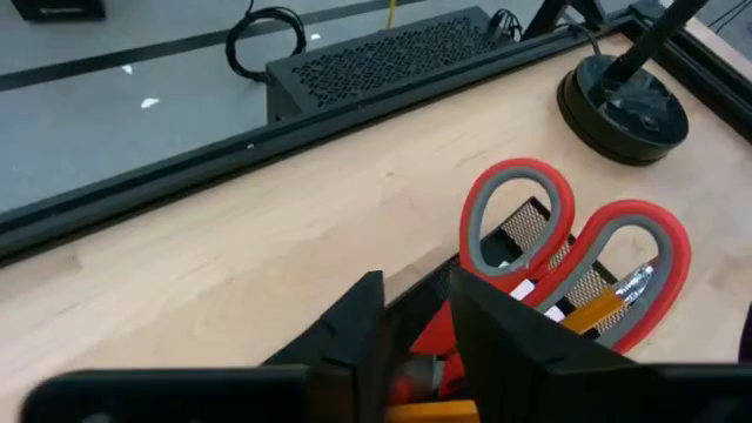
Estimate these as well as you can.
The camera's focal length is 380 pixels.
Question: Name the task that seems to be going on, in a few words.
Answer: handling stationery in a holder

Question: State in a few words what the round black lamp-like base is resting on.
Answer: a light wooden tabletop

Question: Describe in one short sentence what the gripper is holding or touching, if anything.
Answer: The gripper's fingers are around or close to the black mesh holder, but it isn't clear whether they are gripping it.

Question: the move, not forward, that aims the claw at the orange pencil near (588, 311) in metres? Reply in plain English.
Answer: To center the orange pencil near (588, 311) on the tool axis, the gripper moves 0.062 m to the right and 0.020 m down.

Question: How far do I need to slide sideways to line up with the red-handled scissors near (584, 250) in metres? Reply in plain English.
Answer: The sideways correction needed to align the end effector with the red-handled scissors near (584, 250) is 0.059 m to the right.

